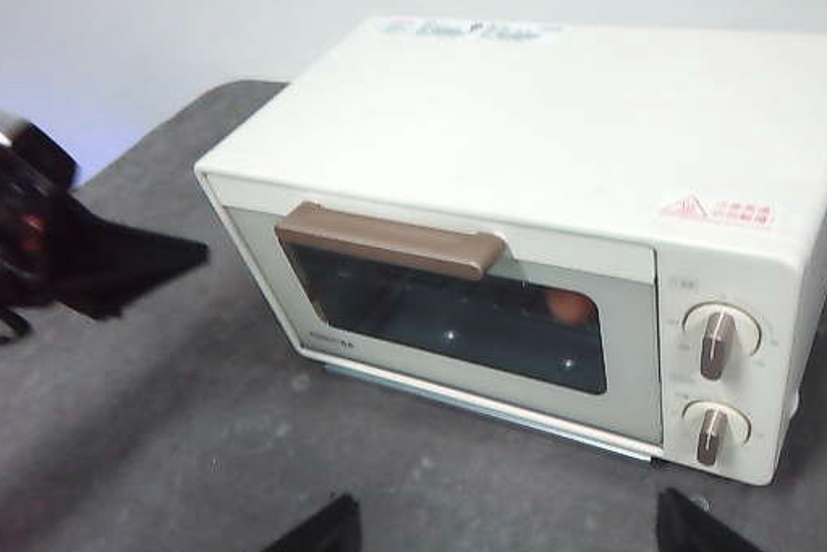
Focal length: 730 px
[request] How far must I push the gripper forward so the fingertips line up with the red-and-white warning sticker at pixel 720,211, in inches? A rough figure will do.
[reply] roughly 9 in
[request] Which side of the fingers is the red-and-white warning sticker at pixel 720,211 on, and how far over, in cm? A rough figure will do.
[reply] right by 10 cm
